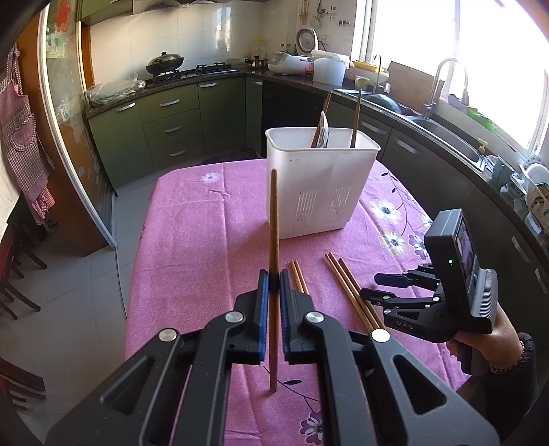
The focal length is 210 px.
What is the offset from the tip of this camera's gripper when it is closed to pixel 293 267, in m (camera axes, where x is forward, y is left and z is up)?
(0.162, -0.030, -0.025)

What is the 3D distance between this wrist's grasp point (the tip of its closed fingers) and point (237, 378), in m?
0.154

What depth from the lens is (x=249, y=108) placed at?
5.085 feet

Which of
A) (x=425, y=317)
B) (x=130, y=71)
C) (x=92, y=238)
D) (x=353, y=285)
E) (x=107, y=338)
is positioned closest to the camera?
(x=425, y=317)

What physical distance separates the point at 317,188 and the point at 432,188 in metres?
0.657

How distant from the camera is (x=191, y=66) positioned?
1472 mm

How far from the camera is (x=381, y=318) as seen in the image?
0.239m

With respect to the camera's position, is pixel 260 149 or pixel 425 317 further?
pixel 260 149

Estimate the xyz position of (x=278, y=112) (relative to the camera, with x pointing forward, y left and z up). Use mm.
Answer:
(1269, -42, 748)

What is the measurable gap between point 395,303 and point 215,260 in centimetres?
24.4

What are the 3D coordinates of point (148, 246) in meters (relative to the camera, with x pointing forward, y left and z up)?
(0.303, 0.203, -0.036)

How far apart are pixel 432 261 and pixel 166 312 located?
304mm

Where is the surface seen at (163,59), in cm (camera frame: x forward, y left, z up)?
(105.1, 81.5, 124.1)

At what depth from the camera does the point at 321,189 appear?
26.3 centimetres

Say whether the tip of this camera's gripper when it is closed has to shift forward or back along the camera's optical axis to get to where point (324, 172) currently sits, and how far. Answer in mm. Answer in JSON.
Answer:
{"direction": "forward", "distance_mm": 110}

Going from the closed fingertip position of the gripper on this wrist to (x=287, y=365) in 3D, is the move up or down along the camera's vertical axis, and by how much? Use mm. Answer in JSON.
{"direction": "down", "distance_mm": 126}

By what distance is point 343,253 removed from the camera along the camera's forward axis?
314mm

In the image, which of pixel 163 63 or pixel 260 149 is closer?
pixel 163 63

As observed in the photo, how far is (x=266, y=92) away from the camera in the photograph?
4.188 ft

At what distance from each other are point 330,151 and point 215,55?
6.999 ft

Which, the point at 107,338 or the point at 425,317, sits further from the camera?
the point at 107,338

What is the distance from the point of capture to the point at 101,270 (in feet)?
3.216

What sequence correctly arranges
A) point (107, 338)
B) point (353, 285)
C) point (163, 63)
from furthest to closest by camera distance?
point (163, 63)
point (107, 338)
point (353, 285)

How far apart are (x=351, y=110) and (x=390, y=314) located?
896mm

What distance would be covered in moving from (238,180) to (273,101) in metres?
1.111

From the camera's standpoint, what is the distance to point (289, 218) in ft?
0.960

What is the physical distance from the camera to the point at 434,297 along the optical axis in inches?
6.55
